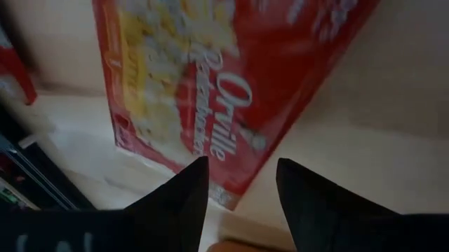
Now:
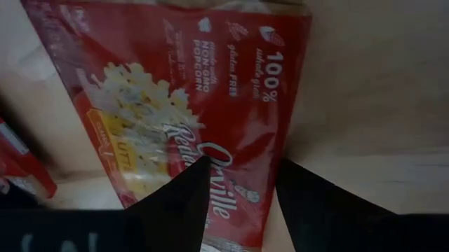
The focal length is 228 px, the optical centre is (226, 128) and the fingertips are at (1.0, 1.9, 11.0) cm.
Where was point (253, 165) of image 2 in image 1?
[273, 109]
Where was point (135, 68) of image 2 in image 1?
out of view
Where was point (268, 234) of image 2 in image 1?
[255, 183]
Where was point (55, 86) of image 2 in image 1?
out of view
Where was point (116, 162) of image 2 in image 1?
[121, 74]
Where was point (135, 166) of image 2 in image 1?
[141, 84]
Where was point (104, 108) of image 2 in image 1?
[127, 5]
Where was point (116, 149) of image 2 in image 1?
[126, 59]
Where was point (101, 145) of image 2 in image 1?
[109, 51]
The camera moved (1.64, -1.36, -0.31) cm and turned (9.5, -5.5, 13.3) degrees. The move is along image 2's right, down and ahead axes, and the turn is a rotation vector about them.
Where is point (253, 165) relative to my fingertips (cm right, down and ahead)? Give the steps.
Same point in image 1: (273, 109)
Lens distortion: small
With the camera's turn undone = (273, 109) rotated by (-9.5, 5.5, -13.3) degrees = (295, 133)
Parallax in x = 295 − 253 = 42 px
Pixels from centre = 295 − 226 = 69 px
Depth = (focal length × move right − pixels from centre × move ahead) ÷ parallax = (228 × 1.64 − 69 × (-0.31)) ÷ 42 = (373.92 − (-21.39)) ÷ 42 = 395.31 ÷ 42 = 9.4 cm
Right of the camera = (x − centre x) × depth ÷ focal length = (253 − 226) × 9.4 ÷ 228 = 1.1 cm
Down from the camera = (y − centre y) × depth ÷ focal length = (165 − 128) × 9.4 ÷ 228 = 1.5 cm
From the fingertips = (right, down, depth) − fingertips = (1.1, 1.5, 9.4) − (1.0, 1.9, 11.0) = (0.1, -0.4, -1.6) cm
Between the fingers? yes
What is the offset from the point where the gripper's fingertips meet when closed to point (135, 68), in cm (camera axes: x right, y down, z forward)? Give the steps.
Same point in image 1: out of view, so can't triangulate
Depth by eye ≈ 9.0 cm
Right of the camera = (x − centre x) × depth ÷ focal length = (135 − 226) × 9.0 ÷ 228 = -3.6 cm
Down from the camera = (y − centre y) × depth ÷ focal length = (68 − 128) × 9.0 ÷ 228 = -2.4 cm
From the fingertips = (right, down, depth) − fingertips = (-3.6, -2.4, 9.0) − (1.0, 1.9, 11.0) = (-4.6, -4.3, -2.0) cm
Between the fingers? no
